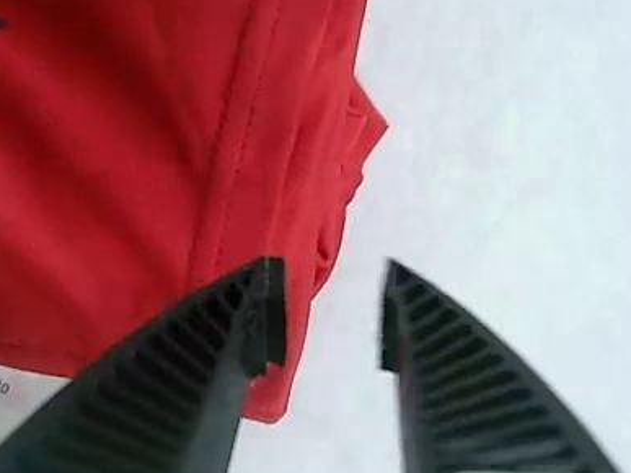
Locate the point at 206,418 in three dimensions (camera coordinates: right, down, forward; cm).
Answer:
(-1.4, 2.3, 9.7)

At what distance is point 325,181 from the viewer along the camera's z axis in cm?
18.0

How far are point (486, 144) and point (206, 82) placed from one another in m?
0.079

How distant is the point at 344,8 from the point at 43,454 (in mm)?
118

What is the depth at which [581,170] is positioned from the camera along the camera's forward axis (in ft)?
0.651

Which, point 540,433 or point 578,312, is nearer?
point 540,433

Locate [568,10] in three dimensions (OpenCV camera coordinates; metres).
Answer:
(0.067, -0.060, 0.192)

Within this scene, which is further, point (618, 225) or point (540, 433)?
point (618, 225)

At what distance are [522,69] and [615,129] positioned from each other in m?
0.030

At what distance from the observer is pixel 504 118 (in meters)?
0.196

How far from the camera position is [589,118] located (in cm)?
19.6

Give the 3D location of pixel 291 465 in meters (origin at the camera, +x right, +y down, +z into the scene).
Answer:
(-0.007, 0.063, 0.211)

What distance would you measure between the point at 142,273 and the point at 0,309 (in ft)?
0.117

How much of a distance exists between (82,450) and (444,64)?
0.463 feet

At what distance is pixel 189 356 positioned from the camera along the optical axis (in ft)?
0.350

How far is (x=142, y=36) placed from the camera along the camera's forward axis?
0.164 meters

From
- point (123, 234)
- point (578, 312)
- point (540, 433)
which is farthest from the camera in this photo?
point (578, 312)

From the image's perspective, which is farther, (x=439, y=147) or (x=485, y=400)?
(x=439, y=147)

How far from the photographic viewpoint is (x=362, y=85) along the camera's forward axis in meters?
0.194

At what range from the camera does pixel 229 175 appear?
167 millimetres

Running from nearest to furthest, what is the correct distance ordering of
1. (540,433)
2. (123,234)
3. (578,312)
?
(540,433), (123,234), (578,312)

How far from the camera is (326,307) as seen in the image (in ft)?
0.669

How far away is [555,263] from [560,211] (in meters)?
0.014
